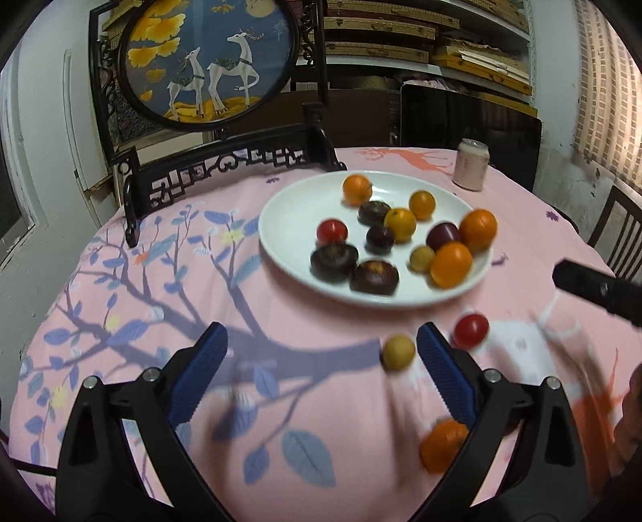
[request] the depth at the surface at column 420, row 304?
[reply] approximately 6.4 inches
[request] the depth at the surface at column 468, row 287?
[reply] approximately 6.6 inches
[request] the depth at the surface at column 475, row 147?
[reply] approximately 13.8 inches
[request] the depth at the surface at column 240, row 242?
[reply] approximately 11.1 inches
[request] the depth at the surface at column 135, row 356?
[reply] approximately 6.3 inches
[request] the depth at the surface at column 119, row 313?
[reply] approximately 7.7 inches
